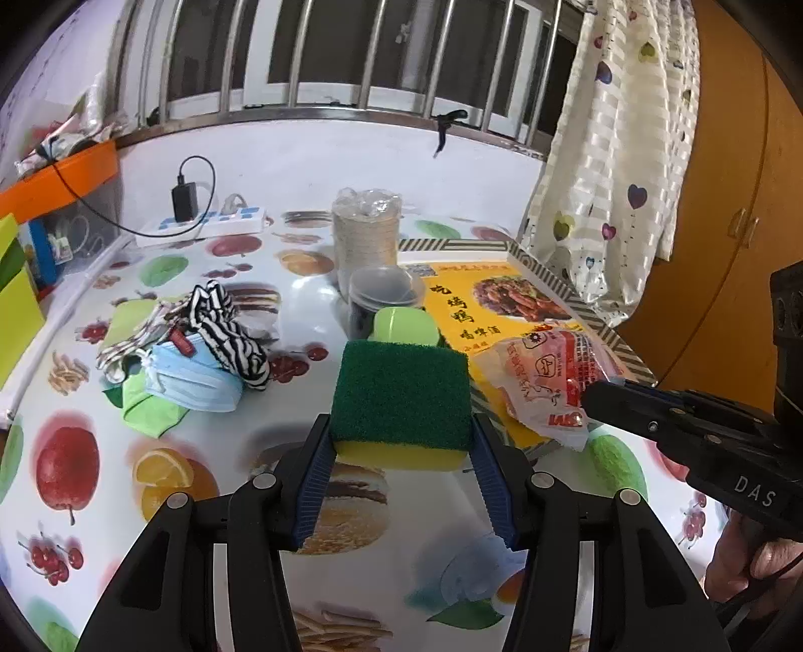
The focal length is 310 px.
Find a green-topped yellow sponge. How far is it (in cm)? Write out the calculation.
Pixel: (402, 399)
Edges: (333, 400), (471, 412)
Apparent span = √((471 − 333)² + (412 − 400)²) = 139 px
True span ≈ 5.2 cm
Depth = focal length × true span / apparent span = 310 × 5.2 / 139 = 11.6 cm
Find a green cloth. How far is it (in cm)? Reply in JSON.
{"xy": [151, 415], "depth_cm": 17.5}
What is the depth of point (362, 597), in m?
0.129
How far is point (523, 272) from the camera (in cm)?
45.8
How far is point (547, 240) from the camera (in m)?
0.708
